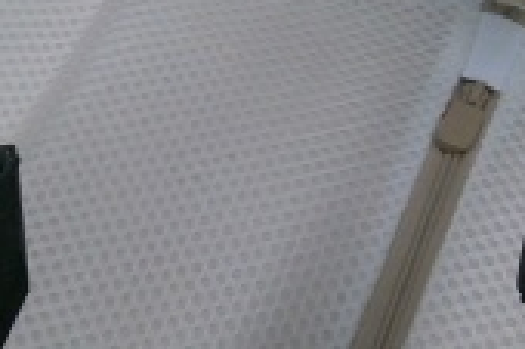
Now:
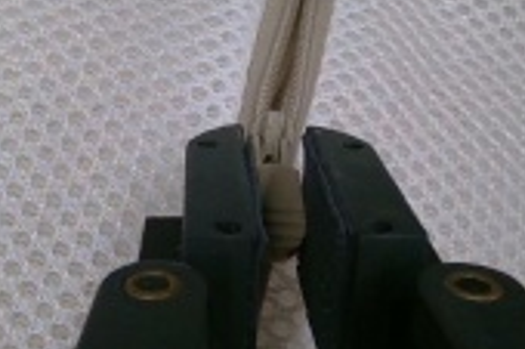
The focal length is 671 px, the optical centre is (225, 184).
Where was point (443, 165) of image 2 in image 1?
out of view
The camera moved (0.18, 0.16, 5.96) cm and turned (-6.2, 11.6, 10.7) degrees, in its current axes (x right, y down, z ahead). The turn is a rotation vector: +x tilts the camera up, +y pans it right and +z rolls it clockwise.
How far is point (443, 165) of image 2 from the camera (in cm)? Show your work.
Match in image 1: out of view, so can't triangulate
Depth by eye ≈ 13.6 cm
